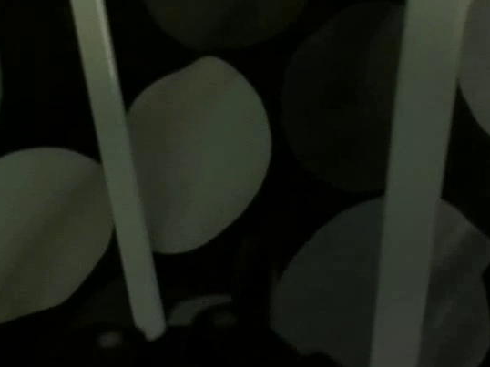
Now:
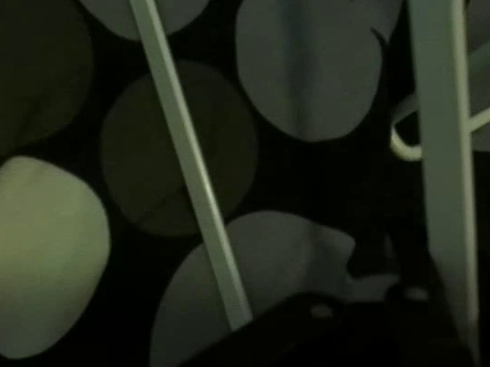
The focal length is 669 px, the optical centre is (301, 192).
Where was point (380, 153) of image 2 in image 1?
out of view
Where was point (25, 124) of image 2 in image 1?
[233, 27]
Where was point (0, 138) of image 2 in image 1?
[205, 33]
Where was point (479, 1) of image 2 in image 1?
out of view
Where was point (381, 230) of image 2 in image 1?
out of view
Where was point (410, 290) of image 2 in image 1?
on the gripper
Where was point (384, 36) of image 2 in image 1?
out of view
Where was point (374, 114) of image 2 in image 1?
out of view
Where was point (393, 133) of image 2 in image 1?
out of view
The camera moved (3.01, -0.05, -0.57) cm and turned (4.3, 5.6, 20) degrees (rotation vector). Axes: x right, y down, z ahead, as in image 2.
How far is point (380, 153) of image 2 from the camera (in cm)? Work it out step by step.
In image 1: out of view, so can't triangulate
Depth by eye ≈ 23.1 cm
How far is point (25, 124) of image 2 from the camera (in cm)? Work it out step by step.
In image 1: (233, 27)
Lens distortion: small
Without the rotation = (233, 27) rotated by (-4.3, -5.6, -20) degrees = (124, 120)
Disparity in x = 124 - 25 = 99 px
Pixels from centre = 124 - 301 = -177 px
Depth = (focal length × move right - pixels from centre × move ahead) / disparity = (669 × 3.01 - (-177) × (-0.57)) / 99 = (2013.69 - 100.89) / 99 = 1912.8 / 99 = 19.3 cm
